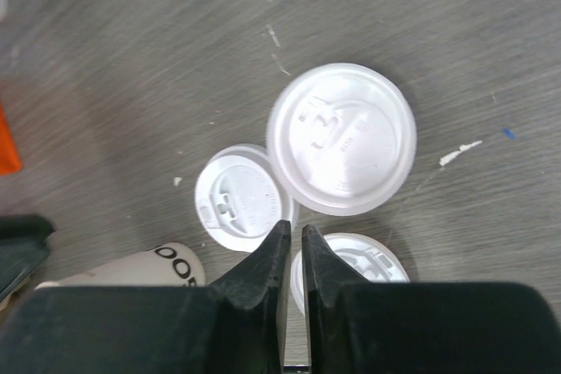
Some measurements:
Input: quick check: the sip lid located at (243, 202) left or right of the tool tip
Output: Left
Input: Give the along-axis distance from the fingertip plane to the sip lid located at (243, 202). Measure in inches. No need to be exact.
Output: About 3 in
